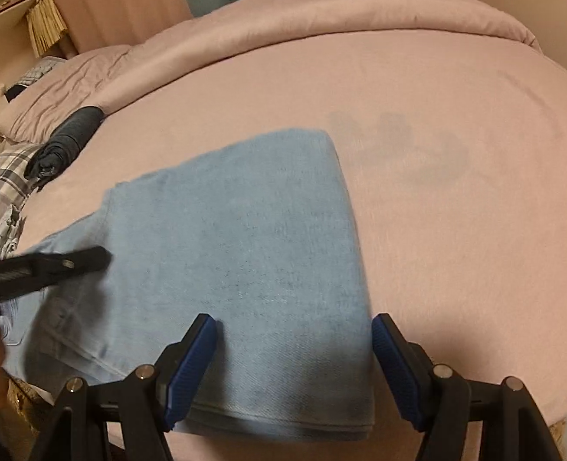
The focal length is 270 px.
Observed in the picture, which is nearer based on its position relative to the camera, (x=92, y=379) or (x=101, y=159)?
(x=92, y=379)

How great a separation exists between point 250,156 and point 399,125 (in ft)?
0.417

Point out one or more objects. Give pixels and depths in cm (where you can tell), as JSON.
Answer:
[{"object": "bunched pink duvet", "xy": [338, 17]}, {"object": "rolled dark garment", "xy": [66, 143]}, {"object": "plaid cloth", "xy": [4, 174]}, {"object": "jeans", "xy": [230, 225], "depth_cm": 15.4}]

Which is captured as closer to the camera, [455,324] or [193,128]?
[455,324]

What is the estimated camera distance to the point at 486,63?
0.253m

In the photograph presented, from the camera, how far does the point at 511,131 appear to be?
162 millimetres

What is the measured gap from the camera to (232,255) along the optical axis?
0.143 meters

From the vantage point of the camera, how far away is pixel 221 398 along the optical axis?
0.331 ft

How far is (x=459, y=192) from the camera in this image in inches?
5.67

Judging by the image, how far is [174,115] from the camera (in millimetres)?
363

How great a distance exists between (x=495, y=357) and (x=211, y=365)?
140mm

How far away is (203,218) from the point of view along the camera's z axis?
0.165 m

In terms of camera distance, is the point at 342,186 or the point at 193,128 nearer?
the point at 342,186

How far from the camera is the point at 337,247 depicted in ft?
0.433

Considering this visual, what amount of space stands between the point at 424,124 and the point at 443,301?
0.155m

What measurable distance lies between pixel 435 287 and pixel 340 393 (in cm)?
7.2

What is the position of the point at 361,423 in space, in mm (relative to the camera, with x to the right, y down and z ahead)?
(31, 78, 83)

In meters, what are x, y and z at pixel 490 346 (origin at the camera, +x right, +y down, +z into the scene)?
(0.101, 0.055, 0.090)
